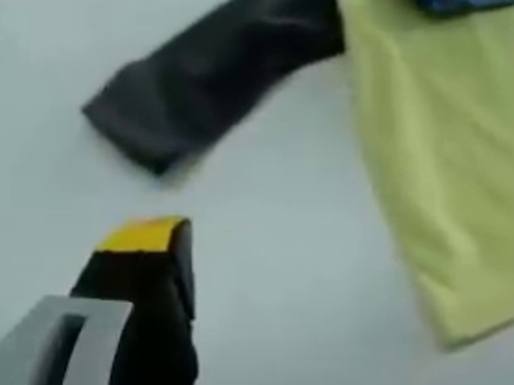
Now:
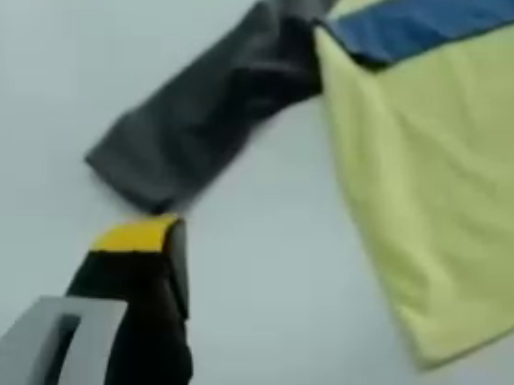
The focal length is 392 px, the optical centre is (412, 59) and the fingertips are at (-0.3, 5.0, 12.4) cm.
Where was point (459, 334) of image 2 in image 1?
[486, 309]
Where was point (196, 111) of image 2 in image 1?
[206, 64]
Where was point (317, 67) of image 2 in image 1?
[339, 25]
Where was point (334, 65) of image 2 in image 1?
[356, 23]
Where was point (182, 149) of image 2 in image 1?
[190, 102]
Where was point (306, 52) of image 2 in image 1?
[328, 10]
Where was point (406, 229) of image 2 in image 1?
[430, 193]
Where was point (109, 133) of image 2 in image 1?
[110, 84]
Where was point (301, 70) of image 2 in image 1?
[321, 28]
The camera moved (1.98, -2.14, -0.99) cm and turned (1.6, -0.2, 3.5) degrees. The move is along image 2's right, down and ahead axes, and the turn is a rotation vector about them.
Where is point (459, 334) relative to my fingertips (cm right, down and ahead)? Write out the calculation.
Same point in image 1: (486, 309)
Lens distortion: too large to triangulate
Depth ≈ 17.5 cm
Right of the camera ≈ 2.6 cm
Down from the camera ≈ 15.1 cm
From the fingertips = (right, down, depth) - fingertips = (2.6, 15.1, 17.5) - (-0.3, 5.0, 12.4) = (2.9, 10.1, 5.1) cm
Between the fingers? no
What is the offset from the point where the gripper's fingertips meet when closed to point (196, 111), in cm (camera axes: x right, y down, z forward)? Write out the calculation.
Same point in image 1: (206, 64)
Lens distortion: too large to triangulate
Depth ≈ 27.6 cm
Right of the camera ≈ -17.2 cm
Down from the camera ≈ 4.2 cm
From the fingertips = (right, down, depth) - fingertips = (-17.2, 4.2, 27.6) - (-0.3, 5.0, 12.4) = (-16.9, -0.8, 15.2) cm
Between the fingers? no
